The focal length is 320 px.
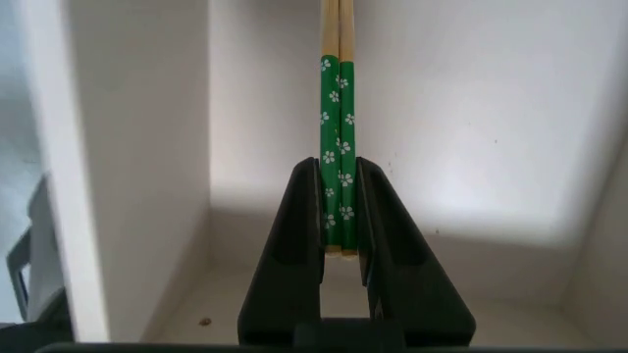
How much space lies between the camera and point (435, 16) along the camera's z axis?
226mm

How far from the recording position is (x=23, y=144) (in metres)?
0.704

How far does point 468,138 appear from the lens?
24.9 cm

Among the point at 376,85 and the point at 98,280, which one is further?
the point at 376,85

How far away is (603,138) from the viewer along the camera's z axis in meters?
0.233

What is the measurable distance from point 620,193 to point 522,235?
70mm

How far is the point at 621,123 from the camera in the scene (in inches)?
8.91

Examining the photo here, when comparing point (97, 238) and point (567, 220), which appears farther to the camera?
point (567, 220)

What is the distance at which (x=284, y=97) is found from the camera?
10.15 inches

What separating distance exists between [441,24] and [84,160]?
0.777 ft

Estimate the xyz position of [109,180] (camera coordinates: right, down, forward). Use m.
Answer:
(-0.107, 0.003, 0.168)

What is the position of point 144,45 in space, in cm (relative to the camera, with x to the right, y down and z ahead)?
(-9.8, -7.6, 18.6)

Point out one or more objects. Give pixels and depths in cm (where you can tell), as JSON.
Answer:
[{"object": "drawer", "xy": [137, 176], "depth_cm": 19.1}, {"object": "chopsticks", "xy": [338, 98]}]

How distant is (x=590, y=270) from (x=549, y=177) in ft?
0.256

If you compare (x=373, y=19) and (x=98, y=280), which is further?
(x=373, y=19)

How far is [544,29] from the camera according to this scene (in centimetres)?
22.2

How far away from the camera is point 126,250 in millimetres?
185

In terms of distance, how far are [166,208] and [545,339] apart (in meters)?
0.298
